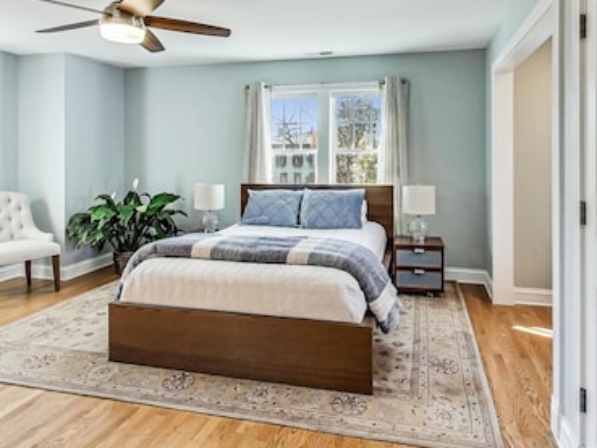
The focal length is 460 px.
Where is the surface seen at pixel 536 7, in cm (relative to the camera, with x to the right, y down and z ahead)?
(129, -118, 234)

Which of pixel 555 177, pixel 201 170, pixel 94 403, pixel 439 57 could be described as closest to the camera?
pixel 555 177

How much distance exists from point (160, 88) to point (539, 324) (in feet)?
15.8

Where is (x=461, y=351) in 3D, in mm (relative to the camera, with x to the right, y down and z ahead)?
(1111, 854, 3107)

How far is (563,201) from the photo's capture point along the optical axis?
6.45 ft

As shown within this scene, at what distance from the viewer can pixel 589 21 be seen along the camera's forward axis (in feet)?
5.36

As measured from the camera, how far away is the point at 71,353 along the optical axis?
10.4ft

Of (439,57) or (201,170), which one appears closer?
(439,57)

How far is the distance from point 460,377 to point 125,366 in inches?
80.9

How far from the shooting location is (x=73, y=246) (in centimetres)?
526

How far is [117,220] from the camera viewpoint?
518 centimetres

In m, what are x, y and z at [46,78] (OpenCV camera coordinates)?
(-2.71, -1.58, 4.95)

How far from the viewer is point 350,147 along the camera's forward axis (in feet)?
16.4

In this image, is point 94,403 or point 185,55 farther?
point 185,55

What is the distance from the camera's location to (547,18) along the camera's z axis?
2.32 meters

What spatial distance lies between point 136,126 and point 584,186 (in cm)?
524

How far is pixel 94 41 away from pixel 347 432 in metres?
4.17

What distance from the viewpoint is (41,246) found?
4501 mm

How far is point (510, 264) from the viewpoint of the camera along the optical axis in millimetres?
3996

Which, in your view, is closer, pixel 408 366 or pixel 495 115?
pixel 408 366

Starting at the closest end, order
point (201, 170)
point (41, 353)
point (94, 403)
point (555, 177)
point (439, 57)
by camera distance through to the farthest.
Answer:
point (555, 177) < point (94, 403) < point (41, 353) < point (439, 57) < point (201, 170)

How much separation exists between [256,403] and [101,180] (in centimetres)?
401

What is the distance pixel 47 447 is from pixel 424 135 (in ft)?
13.3
